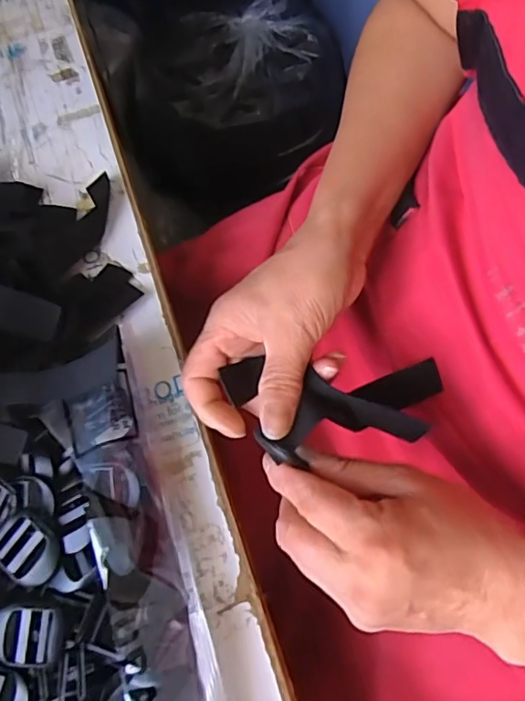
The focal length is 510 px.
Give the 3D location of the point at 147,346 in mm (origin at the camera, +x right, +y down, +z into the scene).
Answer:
(-80, -9, 382)

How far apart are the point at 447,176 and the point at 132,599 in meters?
0.300

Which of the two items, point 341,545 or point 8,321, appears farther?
point 8,321

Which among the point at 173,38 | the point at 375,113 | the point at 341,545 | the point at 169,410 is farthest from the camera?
the point at 173,38

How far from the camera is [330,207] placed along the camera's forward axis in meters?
0.290

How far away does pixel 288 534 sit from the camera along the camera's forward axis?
270 millimetres

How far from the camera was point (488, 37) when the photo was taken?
226mm

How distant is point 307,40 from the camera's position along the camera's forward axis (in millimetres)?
791

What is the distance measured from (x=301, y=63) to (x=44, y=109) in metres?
0.516

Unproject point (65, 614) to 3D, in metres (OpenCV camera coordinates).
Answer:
(-0.106, 0.139, 0.326)

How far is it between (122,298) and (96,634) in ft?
0.653

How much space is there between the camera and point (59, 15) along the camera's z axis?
0.465 meters

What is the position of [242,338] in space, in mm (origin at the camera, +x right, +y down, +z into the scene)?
(-10, -11, 301)

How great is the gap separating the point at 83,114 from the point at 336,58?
55.1 centimetres

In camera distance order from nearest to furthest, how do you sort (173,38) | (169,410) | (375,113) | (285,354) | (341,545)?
(341,545) < (285,354) < (375,113) < (169,410) < (173,38)

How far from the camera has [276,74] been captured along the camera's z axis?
0.812 m

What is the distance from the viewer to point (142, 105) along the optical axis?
0.847 m

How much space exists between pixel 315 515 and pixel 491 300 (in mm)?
149

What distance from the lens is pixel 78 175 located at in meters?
0.421

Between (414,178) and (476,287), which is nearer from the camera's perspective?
(476,287)

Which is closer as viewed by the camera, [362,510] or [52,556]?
[362,510]

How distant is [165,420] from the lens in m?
0.369

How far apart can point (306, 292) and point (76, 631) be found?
22.1 centimetres
